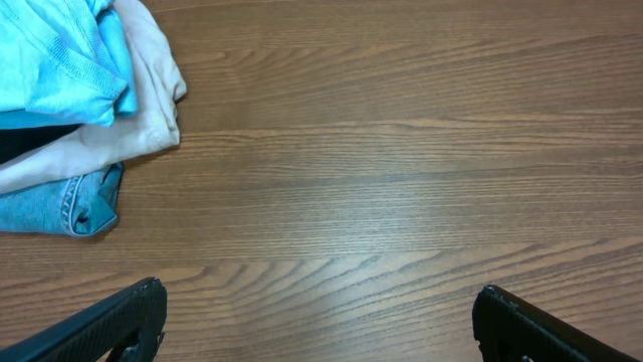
hand lateral shift for the blue cloth located at [67, 206]: 25.3 centimetres to the left
the blue cloth located at [67, 206] distance from viewpoint: 32.2 centimetres
